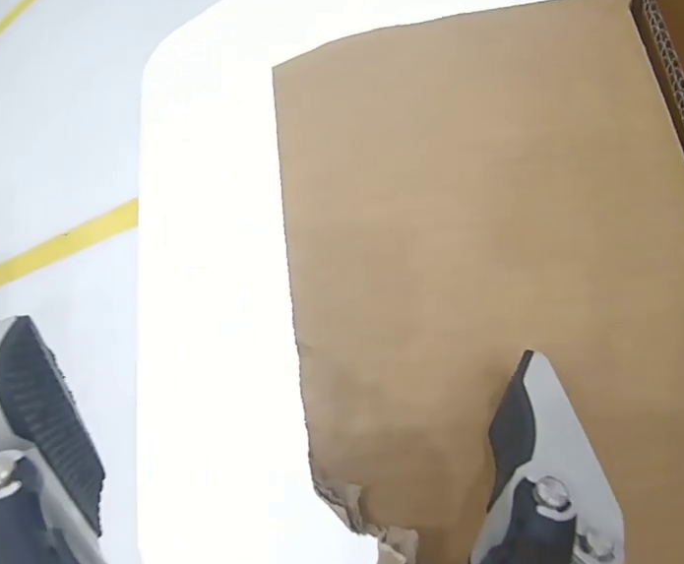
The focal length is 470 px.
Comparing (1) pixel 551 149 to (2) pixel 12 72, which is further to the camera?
(2) pixel 12 72

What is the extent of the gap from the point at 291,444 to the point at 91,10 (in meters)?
2.217

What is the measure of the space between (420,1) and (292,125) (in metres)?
0.297

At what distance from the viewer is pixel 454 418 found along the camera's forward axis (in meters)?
0.129

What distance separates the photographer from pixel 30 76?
2001 mm

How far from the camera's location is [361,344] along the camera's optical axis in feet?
0.463

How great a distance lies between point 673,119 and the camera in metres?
0.161

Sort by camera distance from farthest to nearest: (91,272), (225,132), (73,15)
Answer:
(73,15) → (91,272) → (225,132)

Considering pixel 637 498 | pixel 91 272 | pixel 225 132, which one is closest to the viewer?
pixel 637 498

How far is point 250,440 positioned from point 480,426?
272mm

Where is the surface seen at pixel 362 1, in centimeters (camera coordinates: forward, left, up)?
(42.9, -1.7, 24.0)

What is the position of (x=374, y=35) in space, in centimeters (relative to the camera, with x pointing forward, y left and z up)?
(17.7, -1.1, 8.7)

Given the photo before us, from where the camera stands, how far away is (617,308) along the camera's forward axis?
5.39 inches

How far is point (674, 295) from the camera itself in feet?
0.448

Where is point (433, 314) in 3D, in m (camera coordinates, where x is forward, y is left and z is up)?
(0.141, -0.026, -0.010)

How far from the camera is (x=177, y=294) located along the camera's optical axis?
17.19 inches

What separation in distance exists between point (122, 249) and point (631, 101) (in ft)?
4.972

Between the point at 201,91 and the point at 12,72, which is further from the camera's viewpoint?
the point at 12,72

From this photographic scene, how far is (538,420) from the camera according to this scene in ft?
0.324

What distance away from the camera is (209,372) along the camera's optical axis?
1.301ft

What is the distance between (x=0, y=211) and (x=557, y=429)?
2.307 meters

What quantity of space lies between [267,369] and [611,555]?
313 millimetres

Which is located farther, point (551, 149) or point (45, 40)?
point (45, 40)
